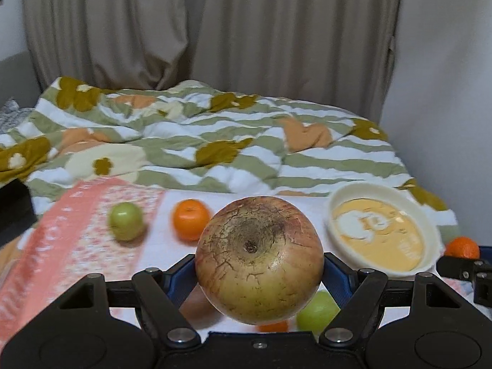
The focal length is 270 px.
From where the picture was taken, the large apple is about 11.8 centimetres away.
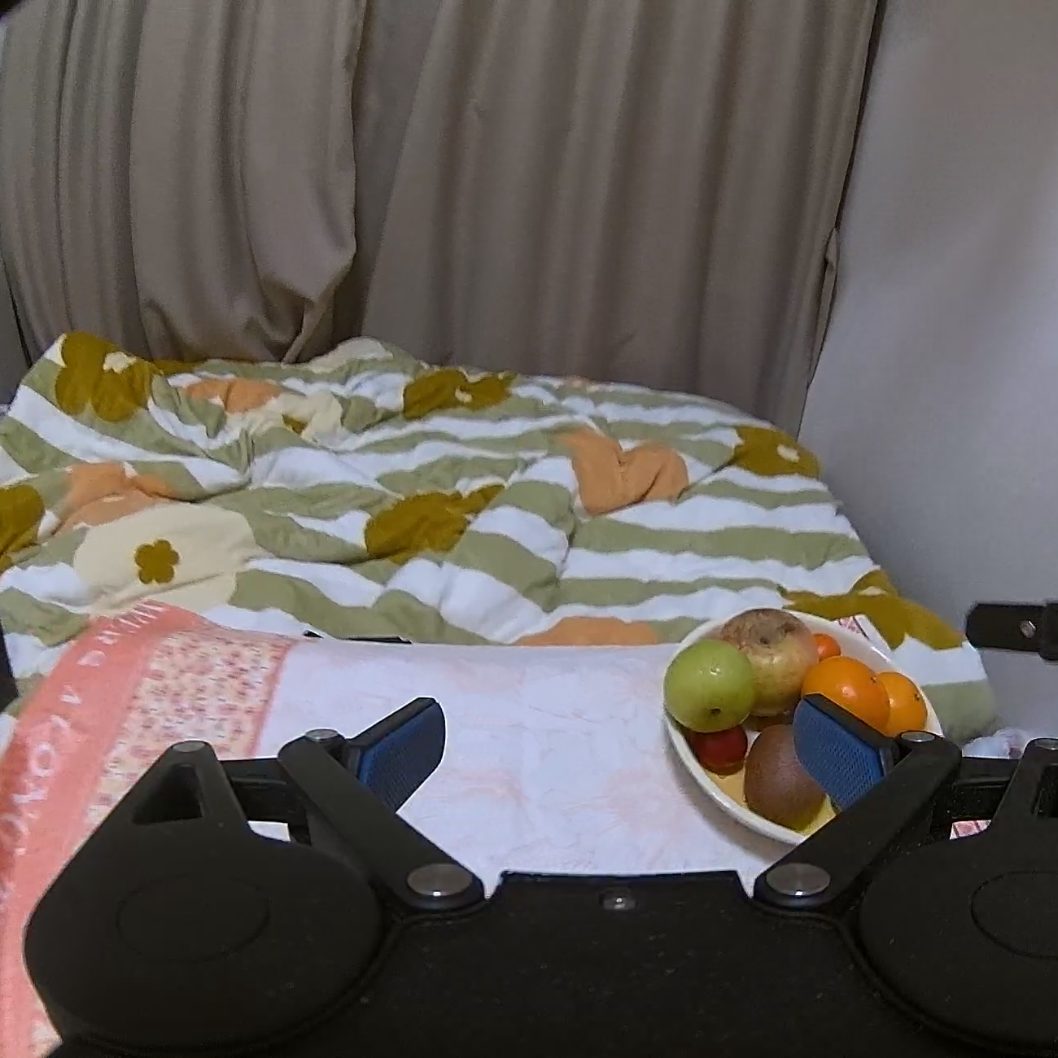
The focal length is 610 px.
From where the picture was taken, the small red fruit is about 35.0 centimetres away.
